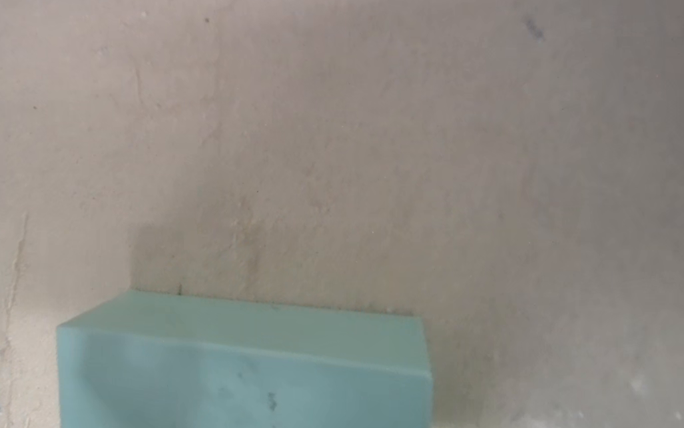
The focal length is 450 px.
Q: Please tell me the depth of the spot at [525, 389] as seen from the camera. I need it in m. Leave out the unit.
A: 0.134
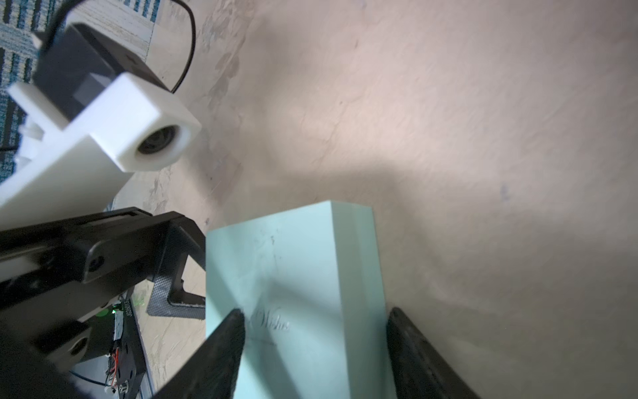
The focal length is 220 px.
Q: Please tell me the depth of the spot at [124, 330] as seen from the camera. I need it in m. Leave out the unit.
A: 0.312
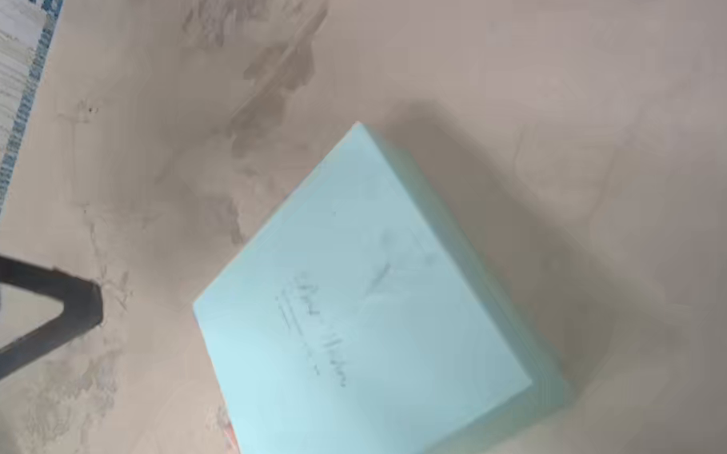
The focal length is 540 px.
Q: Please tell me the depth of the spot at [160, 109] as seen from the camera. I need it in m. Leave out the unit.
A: 0.329
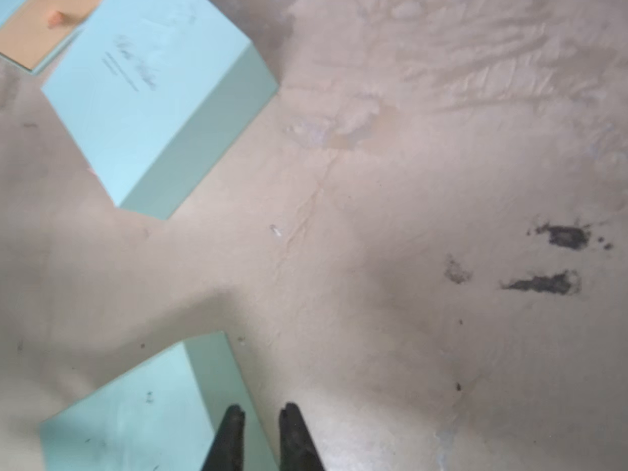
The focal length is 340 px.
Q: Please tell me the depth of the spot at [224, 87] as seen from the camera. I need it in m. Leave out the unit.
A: 0.148
